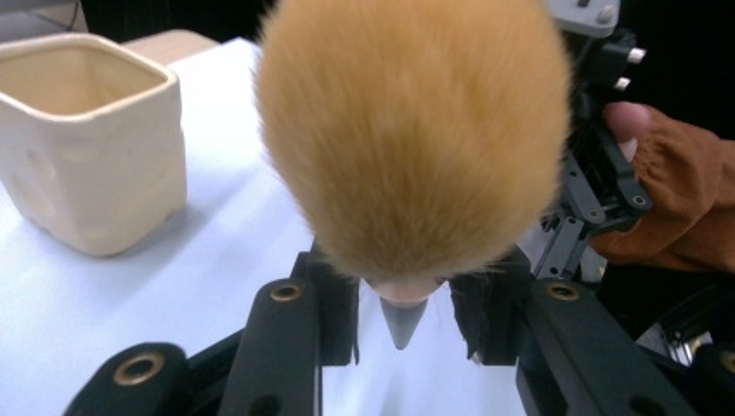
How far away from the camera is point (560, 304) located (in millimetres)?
68

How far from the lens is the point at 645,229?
291 mm

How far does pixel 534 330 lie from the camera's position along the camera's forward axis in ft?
0.23

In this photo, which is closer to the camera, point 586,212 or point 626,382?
point 626,382

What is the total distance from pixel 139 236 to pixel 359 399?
182 mm

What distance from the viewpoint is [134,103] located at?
20.1 centimetres

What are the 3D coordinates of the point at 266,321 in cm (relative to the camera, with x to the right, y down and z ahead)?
(-1.8, 2.0, 6.5)

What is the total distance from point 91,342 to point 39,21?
1.62 metres

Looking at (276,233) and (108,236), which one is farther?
(276,233)

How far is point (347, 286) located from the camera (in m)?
0.08

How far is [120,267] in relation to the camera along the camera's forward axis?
0.24 metres

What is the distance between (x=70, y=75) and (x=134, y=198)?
0.302 ft

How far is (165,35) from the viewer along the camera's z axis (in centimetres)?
55.1

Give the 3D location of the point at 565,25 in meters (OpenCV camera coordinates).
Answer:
(0.086, -0.080, 0.163)

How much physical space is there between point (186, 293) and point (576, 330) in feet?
0.80

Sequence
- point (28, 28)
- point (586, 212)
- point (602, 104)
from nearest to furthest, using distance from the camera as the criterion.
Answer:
1. point (586, 212)
2. point (602, 104)
3. point (28, 28)

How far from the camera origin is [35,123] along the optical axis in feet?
0.58
